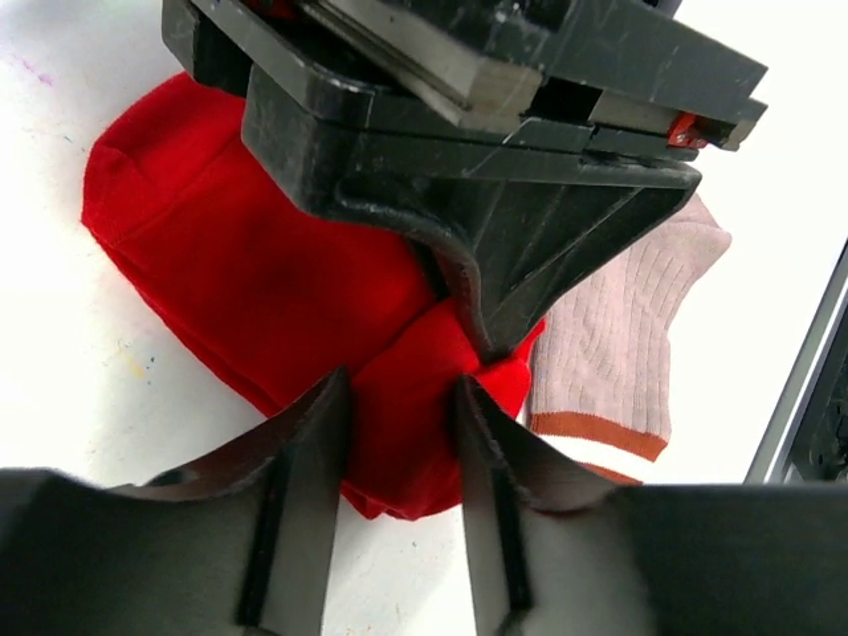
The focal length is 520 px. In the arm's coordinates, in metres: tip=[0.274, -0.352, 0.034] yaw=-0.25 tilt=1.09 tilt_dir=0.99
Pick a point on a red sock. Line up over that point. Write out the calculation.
Red sock: pixel (278, 294)
Where the gripper would land: (401, 382)
Error right in the image ≈ -0.032 m
Error up in the image ≈ 0.025 m
Image right, in the arm's axes = (cos(yaw), sin(yaw)) = (cos(-0.25), sin(-0.25)) = (0.969, -0.247)
Image up, in the arm's axes = (-sin(yaw), cos(yaw)) = (0.247, 0.969)
Move = error right × image right + error up × image up = -0.032 × (0.969, -0.247) + 0.025 × (0.247, 0.969) = (-0.025, 0.032) m
Goal = tip + move = (0.274, -0.352) + (-0.025, 0.032) = (0.249, -0.320) m
Distance to move = √((-0.025)² + 0.032²) = 0.041 m
Lined up before moving (within 0.02 m)? 0.041 ≥ 0.02, so no
